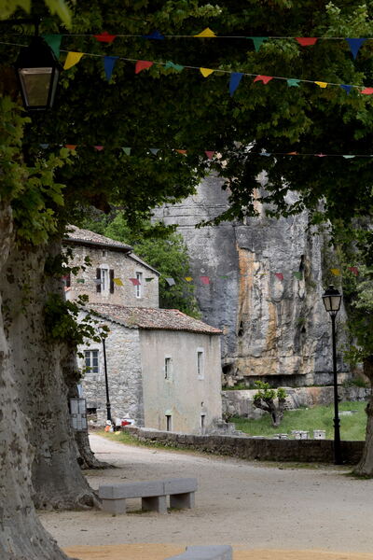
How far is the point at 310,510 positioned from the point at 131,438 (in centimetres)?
2082

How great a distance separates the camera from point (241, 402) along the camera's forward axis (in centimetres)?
5650

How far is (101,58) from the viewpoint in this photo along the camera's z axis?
35.1 feet

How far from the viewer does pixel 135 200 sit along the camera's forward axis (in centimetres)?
1794

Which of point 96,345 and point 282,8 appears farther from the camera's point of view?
point 96,345

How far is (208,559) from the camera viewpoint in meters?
5.37

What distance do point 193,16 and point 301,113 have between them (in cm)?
218

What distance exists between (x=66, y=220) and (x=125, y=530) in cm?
675

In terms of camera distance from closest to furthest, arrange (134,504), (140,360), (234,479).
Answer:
(134,504)
(234,479)
(140,360)

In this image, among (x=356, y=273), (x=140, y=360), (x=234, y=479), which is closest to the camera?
(x=234, y=479)

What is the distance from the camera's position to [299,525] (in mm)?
9953

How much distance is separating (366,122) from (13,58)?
18.0 ft

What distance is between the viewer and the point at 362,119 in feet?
43.2

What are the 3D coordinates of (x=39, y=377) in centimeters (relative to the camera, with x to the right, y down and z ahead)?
(-199, 132, 1211)

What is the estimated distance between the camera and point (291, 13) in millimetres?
11414

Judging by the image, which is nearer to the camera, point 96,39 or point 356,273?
point 96,39

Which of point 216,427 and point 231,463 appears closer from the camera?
point 231,463

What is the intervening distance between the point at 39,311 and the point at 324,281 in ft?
163

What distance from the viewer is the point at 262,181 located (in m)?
55.6

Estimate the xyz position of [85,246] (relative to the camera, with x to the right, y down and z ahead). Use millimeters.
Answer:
(-5249, -1717, 46406)

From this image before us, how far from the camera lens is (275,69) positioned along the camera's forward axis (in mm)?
11242

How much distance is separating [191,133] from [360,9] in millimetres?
4023

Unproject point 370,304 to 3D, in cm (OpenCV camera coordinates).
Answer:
(1202, 161, 5838)
